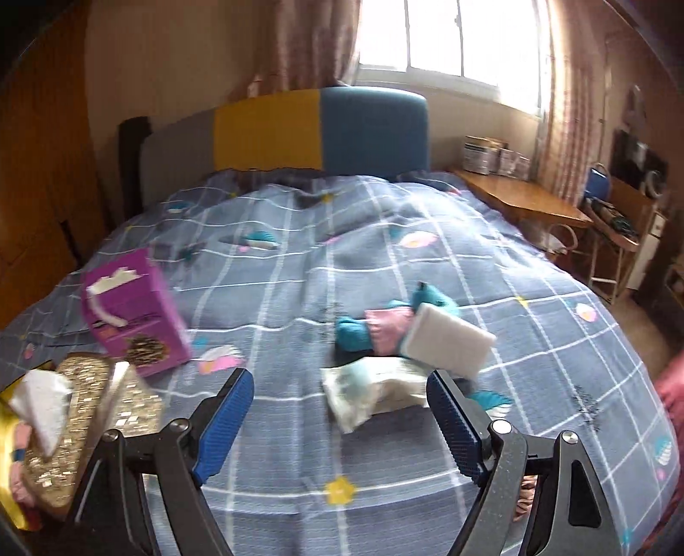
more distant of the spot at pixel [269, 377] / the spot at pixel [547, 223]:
The spot at pixel [547, 223]
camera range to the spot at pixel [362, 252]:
0.450 metres
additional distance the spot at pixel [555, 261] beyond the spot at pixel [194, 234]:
0.258 metres
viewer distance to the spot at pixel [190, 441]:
0.060 metres
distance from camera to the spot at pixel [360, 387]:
0.230 metres
